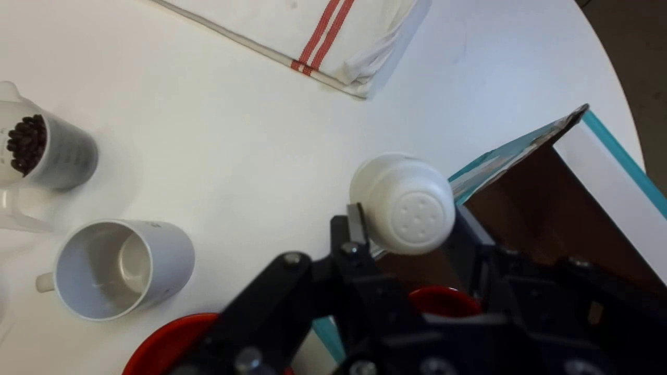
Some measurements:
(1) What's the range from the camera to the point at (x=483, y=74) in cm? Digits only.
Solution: 41.8
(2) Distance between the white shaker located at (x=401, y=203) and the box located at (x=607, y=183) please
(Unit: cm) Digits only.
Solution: 19.3
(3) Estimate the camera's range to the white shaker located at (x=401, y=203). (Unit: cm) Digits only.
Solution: 14.0
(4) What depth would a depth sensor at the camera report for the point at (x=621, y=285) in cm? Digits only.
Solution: 11.0
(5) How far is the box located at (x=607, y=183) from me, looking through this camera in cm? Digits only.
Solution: 25.3
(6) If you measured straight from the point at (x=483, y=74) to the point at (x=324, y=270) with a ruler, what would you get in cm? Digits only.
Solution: 37.0
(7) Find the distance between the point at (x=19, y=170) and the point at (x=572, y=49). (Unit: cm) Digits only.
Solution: 58.7
